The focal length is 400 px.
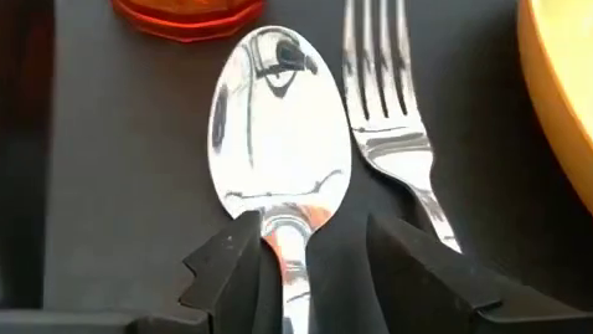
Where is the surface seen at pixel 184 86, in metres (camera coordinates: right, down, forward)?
(-0.039, -0.028, 0.137)

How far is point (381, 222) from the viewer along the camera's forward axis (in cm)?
9.5

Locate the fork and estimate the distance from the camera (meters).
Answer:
(390, 123), 0.141 meters

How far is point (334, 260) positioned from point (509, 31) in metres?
0.13

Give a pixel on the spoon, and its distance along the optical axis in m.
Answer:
[278, 143], 0.130 m

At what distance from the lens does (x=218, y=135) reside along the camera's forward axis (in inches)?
5.08

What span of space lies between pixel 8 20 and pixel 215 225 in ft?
0.31

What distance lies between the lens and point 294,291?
4.33 inches

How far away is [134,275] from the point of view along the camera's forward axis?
0.11m

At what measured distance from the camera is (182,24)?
0.14 m

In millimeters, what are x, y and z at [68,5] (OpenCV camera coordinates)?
(-85, -60, 145)

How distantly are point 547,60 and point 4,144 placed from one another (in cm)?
16.1

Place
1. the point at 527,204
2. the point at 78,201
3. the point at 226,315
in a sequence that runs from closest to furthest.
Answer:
1. the point at 226,315
2. the point at 78,201
3. the point at 527,204

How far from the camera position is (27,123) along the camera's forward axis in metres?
0.12

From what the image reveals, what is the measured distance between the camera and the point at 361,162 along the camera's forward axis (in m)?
0.14

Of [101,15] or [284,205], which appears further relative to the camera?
[101,15]

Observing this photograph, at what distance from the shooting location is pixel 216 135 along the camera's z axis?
0.423 ft

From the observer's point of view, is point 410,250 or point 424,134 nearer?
point 410,250

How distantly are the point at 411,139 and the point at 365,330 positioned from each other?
2.53 inches
